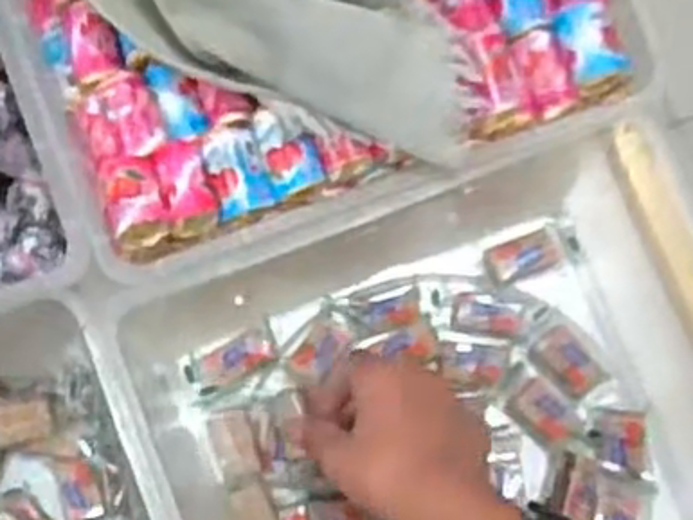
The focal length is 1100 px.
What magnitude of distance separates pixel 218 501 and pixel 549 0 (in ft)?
1.052

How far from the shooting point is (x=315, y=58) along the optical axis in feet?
1.610

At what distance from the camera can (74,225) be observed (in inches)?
20.71

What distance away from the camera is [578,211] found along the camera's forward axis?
0.644m

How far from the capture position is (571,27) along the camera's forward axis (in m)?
0.544

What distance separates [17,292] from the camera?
0.531 m

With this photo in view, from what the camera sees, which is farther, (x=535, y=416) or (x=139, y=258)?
(x=535, y=416)

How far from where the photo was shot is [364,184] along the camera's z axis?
1.787ft

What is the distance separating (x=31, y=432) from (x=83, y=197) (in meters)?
0.157

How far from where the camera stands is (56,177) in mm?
525

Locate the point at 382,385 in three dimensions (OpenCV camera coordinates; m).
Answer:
(0.017, 0.063, 0.554)

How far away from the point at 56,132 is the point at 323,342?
0.645 ft

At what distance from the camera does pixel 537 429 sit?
0.634 m

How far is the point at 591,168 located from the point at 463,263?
0.290 feet

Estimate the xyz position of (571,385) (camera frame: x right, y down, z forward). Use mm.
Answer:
(126, 72, 642)

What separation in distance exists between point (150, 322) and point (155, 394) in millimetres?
46

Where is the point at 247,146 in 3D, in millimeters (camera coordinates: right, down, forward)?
(-47, -54, 521)

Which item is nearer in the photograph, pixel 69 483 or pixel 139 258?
pixel 139 258

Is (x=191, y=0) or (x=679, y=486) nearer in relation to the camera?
(x=191, y=0)

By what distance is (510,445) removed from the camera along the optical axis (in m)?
0.640

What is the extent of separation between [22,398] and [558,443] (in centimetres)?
30.4
